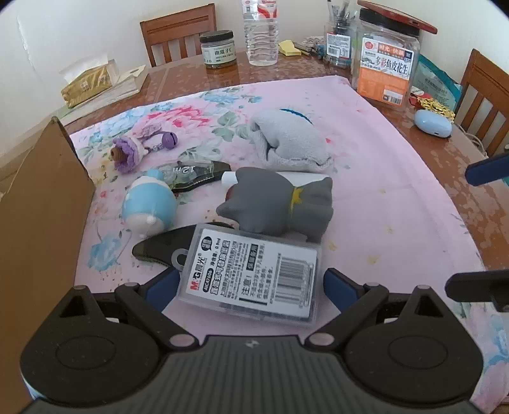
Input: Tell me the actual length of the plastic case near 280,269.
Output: 8.5 centimeters
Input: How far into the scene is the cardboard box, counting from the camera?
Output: 14.8 centimeters
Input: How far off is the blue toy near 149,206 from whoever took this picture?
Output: 16.1 centimeters
